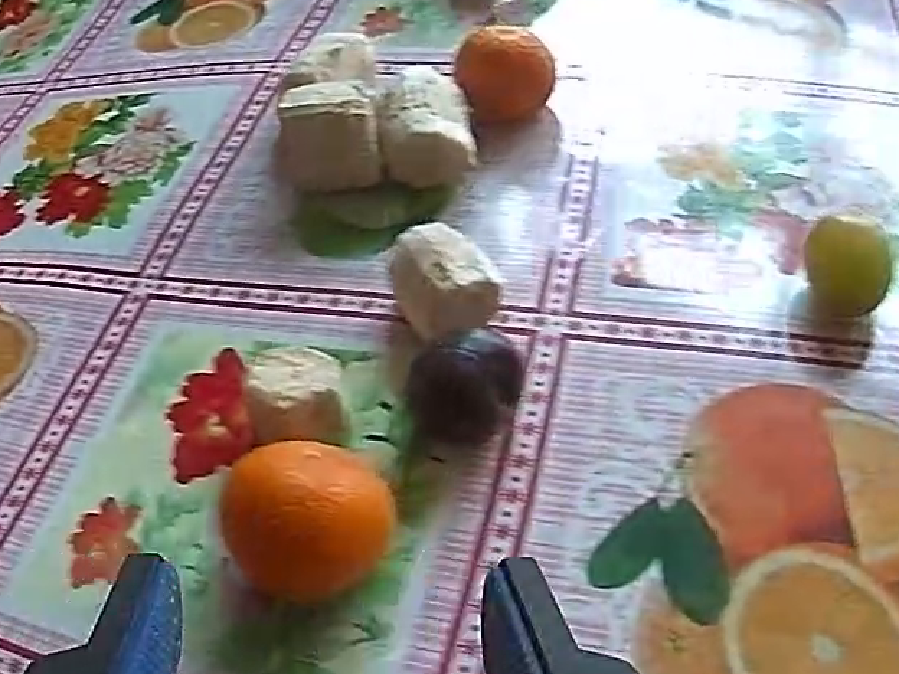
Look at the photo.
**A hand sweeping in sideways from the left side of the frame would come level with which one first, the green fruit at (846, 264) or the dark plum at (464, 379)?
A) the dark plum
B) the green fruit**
A

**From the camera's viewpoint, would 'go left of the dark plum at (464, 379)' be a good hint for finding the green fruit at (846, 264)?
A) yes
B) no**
B

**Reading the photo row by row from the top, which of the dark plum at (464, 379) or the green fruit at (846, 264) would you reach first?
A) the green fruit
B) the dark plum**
A

